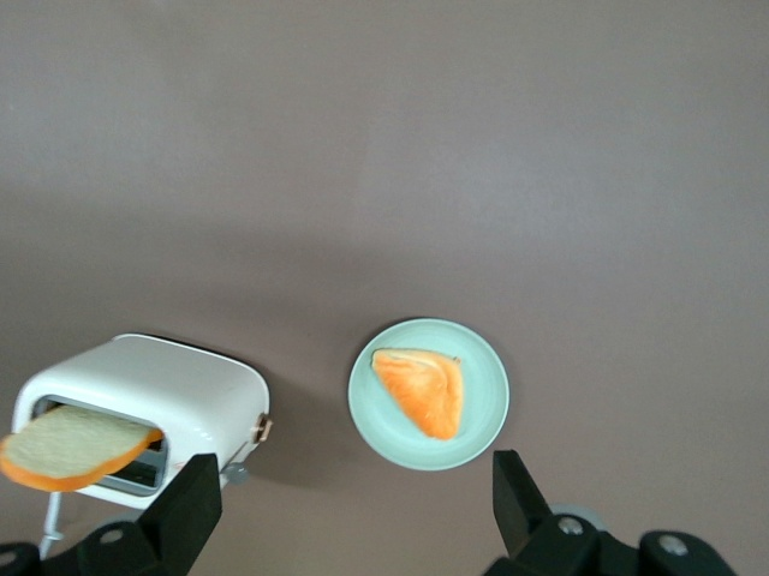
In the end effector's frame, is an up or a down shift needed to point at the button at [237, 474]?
In the gripper frame, the vertical direction toward the button at [237, 474] is down.
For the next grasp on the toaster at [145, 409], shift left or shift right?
Going by the photo, left.
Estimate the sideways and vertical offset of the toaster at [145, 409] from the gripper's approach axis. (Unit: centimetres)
Move 23.8 centimetres to the left and 10.8 centimetres down.
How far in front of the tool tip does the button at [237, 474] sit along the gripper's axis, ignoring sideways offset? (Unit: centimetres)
Close to 30.8 centimetres.
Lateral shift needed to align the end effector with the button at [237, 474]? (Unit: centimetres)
It comes to 15.2 centimetres to the left.
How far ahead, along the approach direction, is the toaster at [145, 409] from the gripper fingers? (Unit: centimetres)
Estimated 29.7 centimetres.
